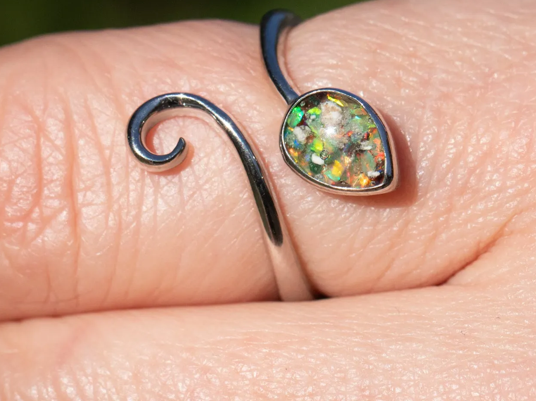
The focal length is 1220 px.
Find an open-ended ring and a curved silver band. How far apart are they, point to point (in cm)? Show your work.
Open-ended ring: pixel (304, 143), depth ≈ 8.8 cm
Curved silver band: pixel (250, 165), depth ≈ 8.8 cm
Difference across the image ≈ 0.4 cm
Depth difference = 8.8 - 8.8 = 0.0 cm
Distance = sqrt(difference across the image^2 + depth difference^2) = sqrt(0.4^2 + 0.0^2) = 0.4 cm
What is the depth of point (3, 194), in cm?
9.4
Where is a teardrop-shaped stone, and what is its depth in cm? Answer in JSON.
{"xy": [335, 141], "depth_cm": 8.8}
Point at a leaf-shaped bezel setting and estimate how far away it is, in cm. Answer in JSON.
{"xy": [385, 147], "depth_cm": 8.7}
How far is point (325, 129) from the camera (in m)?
0.088
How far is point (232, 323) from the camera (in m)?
0.090
